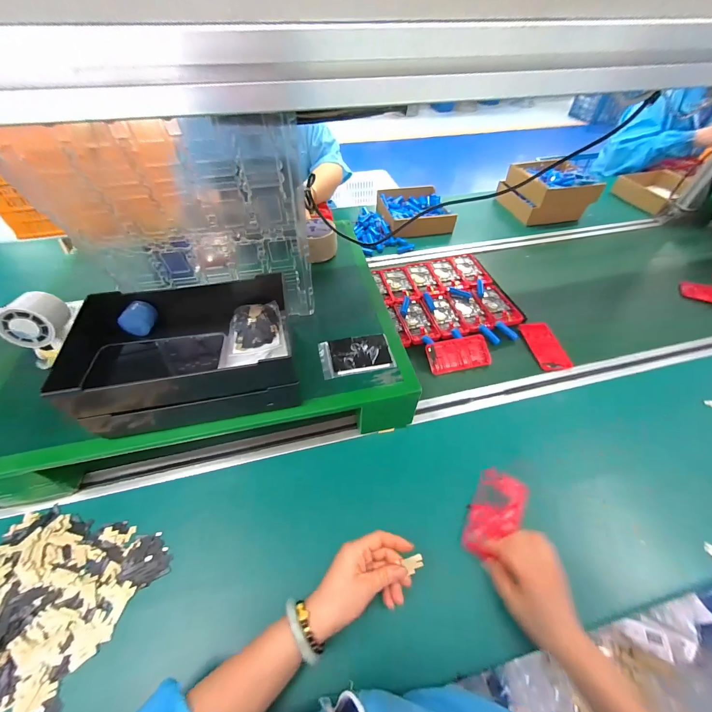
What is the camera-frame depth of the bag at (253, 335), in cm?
43.8
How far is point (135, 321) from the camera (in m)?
0.412
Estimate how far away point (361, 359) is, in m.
0.494
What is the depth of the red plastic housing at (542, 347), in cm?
64.9
